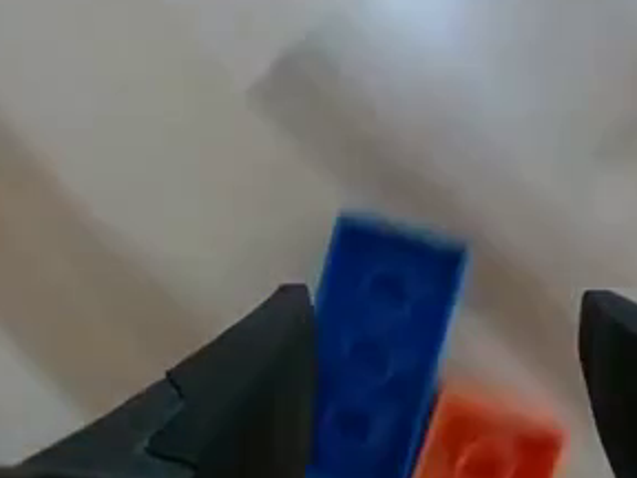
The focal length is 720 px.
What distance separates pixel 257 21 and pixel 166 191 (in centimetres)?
5.1

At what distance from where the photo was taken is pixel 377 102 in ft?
0.618

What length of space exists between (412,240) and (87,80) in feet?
0.316

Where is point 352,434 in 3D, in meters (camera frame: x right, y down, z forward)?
(0.008, 0.044, 0.166)

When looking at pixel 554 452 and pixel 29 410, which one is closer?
pixel 554 452

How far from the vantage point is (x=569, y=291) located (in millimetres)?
187

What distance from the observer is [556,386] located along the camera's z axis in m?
0.187

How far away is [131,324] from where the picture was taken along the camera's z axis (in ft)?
0.635

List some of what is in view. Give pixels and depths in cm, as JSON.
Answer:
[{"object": "orange block", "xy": [487, 461], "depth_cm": 16.6}, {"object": "blue block", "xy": [388, 361], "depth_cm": 16.6}]

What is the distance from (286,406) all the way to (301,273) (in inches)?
4.08

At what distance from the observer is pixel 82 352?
194 millimetres

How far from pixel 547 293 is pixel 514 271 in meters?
0.011

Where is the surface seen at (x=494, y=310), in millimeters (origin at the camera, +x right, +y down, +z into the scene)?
(47, 19, 188)

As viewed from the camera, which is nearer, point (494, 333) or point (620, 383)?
point (620, 383)

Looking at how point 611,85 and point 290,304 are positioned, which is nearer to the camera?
point 290,304

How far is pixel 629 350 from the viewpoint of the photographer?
8.3cm

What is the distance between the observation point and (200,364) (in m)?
0.082

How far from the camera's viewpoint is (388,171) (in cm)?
18.9
